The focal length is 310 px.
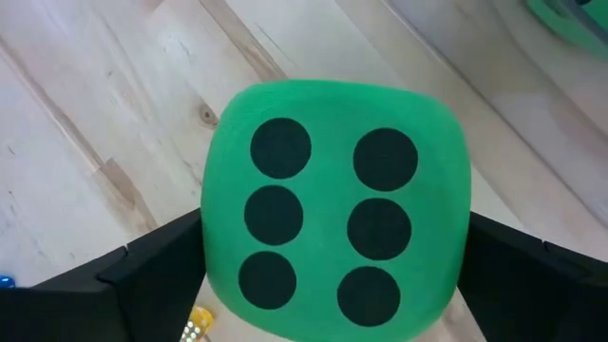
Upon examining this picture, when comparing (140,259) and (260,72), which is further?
(260,72)

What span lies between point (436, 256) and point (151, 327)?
0.073 meters

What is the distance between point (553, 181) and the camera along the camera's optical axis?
0.497 ft

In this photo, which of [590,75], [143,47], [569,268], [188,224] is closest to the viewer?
[569,268]

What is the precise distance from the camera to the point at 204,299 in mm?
176

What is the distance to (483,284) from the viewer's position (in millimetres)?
84

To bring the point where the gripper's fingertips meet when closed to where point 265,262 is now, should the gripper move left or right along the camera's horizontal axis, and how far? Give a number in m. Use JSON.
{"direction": "left", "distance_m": 0.021}

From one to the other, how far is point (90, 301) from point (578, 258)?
99 millimetres

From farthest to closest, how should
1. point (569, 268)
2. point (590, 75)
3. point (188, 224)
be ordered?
point (590, 75)
point (188, 224)
point (569, 268)

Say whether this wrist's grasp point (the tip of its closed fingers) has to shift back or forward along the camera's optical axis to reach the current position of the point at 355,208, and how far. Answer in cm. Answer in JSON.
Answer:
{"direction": "back", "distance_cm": 2.5}

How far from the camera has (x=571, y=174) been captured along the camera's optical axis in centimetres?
15.0

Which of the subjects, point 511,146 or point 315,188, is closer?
point 315,188

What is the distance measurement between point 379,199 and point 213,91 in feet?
0.409

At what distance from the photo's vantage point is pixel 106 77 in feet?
0.592

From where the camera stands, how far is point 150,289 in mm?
69

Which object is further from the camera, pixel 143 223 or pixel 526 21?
pixel 143 223

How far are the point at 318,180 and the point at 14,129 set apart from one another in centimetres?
21.2

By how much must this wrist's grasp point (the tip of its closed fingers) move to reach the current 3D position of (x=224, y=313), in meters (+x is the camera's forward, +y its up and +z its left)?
(0.066, -0.062, 0.054)

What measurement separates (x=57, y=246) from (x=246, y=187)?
0.570ft

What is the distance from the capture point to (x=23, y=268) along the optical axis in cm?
19.2

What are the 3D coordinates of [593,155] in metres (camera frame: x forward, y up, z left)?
(0.148, 0.007, -0.141)

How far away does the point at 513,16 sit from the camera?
151mm

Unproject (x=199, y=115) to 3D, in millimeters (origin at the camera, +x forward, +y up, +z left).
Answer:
(174, 31, 57)

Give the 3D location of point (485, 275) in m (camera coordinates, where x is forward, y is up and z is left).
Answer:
(0.084, -0.029, -0.050)

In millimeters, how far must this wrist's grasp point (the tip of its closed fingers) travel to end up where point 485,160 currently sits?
97

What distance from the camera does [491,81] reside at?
0.504 feet
